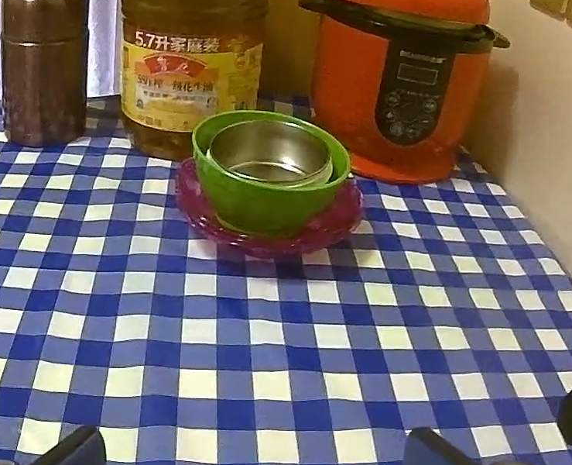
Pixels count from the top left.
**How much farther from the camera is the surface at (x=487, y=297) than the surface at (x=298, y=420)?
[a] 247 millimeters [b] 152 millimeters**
[b] 152 millimeters

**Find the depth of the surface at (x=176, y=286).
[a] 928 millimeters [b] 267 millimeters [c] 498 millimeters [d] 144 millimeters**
[c] 498 millimeters

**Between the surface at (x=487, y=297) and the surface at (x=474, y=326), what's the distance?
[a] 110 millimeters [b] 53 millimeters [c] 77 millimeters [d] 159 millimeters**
[b] 53 millimeters

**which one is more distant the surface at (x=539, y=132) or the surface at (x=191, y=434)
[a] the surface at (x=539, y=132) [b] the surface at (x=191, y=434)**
[a] the surface at (x=539, y=132)

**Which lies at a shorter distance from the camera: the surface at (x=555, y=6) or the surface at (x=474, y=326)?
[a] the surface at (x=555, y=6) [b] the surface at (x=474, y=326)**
[b] the surface at (x=474, y=326)

